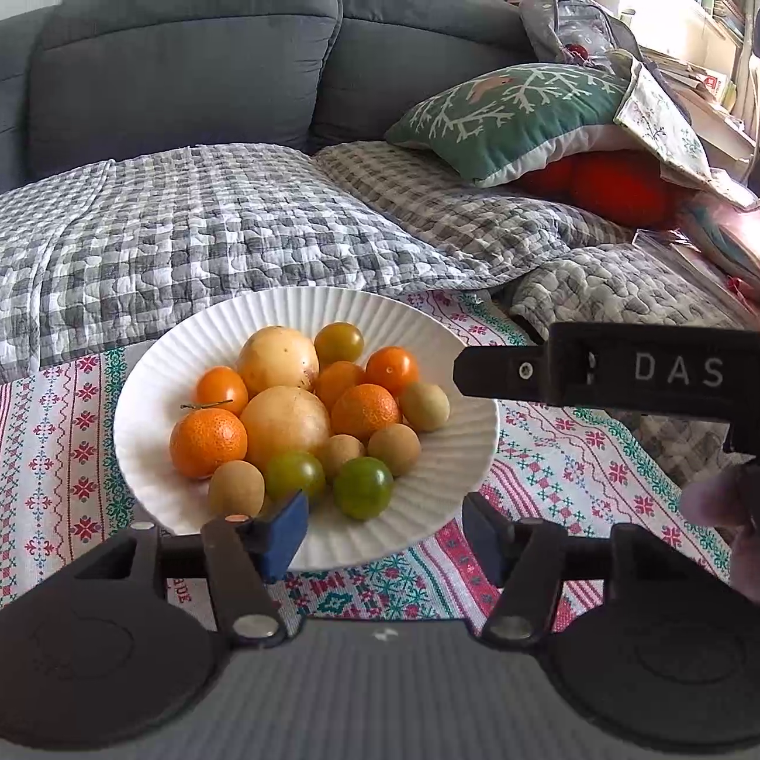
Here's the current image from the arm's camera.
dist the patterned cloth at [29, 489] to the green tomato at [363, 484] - 0.205 m
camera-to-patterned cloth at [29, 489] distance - 0.193 m
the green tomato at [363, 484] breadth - 0.025 m
